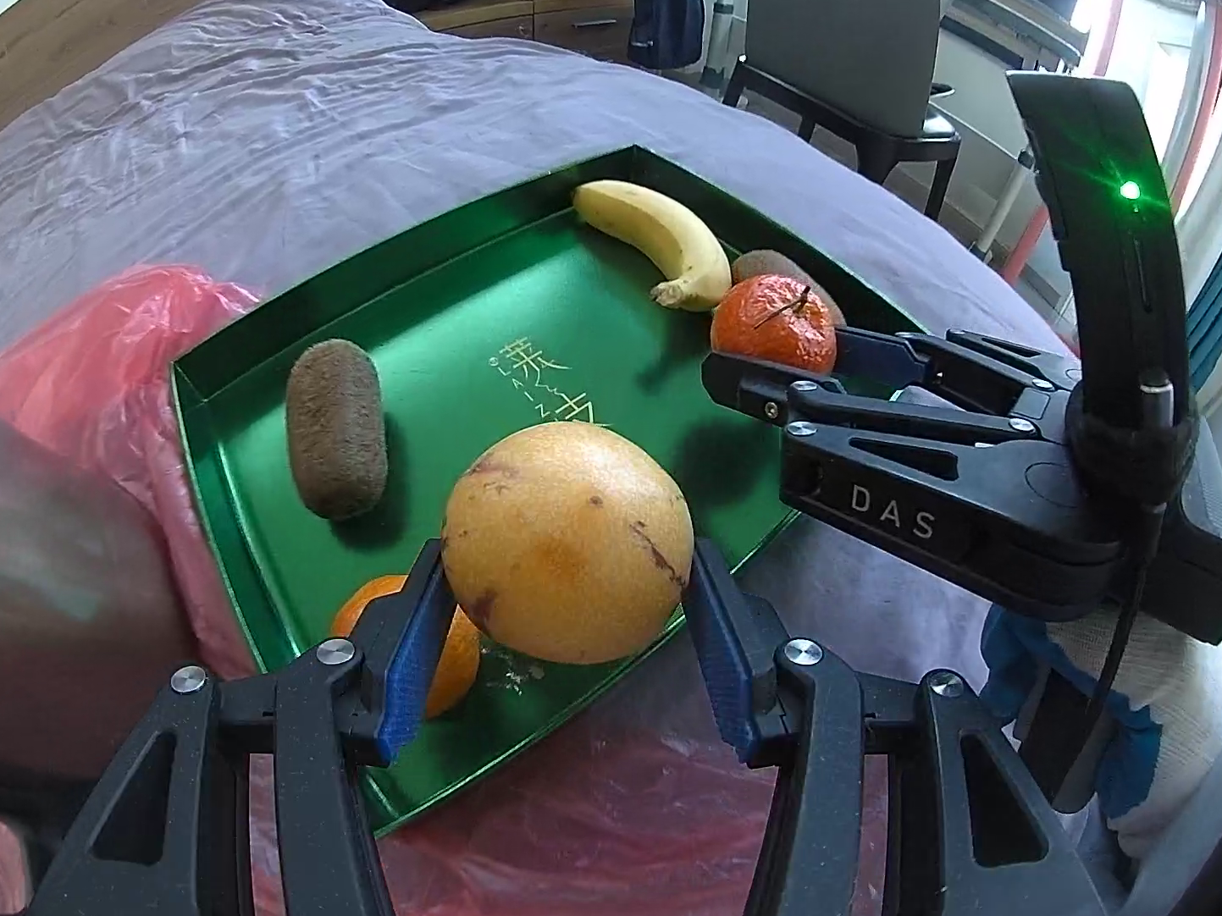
If the kiwi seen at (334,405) got shoved toward the tangerine seen at (771,317), would it move to the right from the camera's view? -> yes
Rotate this picture by 180°. Which side is the kiwi on relative to the small yellow fruit seen at (569,535), right or left? -> right
Rebuilding this photo as paper cutout layers, should the kiwi be placed behind the small yellow fruit seen at (569,535)? -> yes
To shift a zoomed-in viewing window from the small yellow fruit seen at (569,535) over to the tangerine seen at (771,317), would the window move left or right? -> right
